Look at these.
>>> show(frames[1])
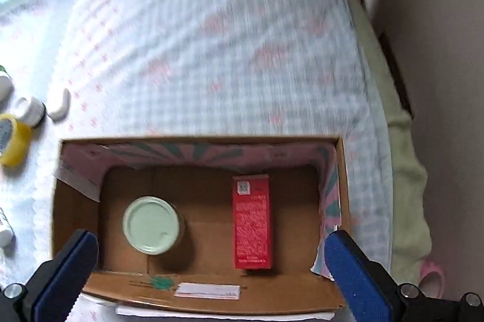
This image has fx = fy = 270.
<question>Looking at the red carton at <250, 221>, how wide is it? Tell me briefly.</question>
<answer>43 millimetres or so.</answer>
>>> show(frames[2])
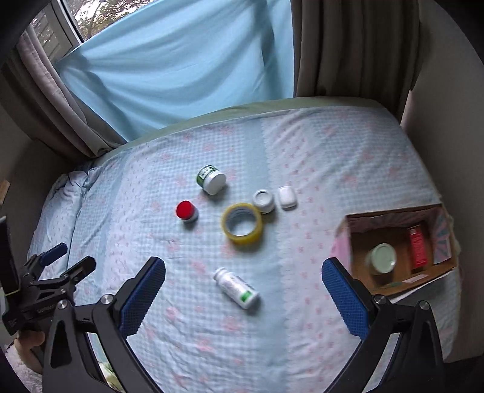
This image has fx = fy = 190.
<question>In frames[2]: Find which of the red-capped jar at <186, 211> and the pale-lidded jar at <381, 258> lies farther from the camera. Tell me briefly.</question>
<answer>Looks like the red-capped jar.</answer>
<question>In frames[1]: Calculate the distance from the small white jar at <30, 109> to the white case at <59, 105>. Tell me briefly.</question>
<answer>Roughly 58 millimetres in a straight line.</answer>
